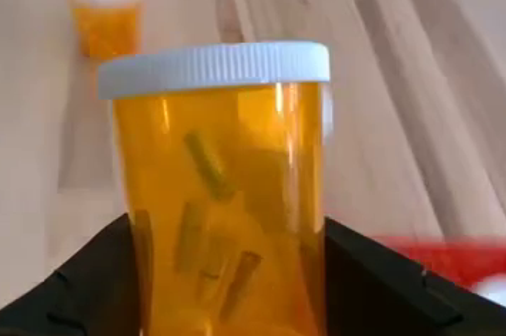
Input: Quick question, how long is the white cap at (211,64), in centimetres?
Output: It's about 4.1 cm long.
